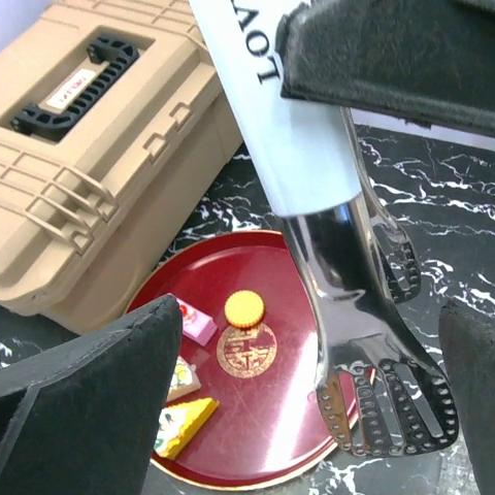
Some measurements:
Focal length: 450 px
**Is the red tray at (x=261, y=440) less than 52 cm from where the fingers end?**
Yes

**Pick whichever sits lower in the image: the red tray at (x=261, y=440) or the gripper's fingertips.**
The red tray at (x=261, y=440)

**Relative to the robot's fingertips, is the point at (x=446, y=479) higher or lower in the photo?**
Lower

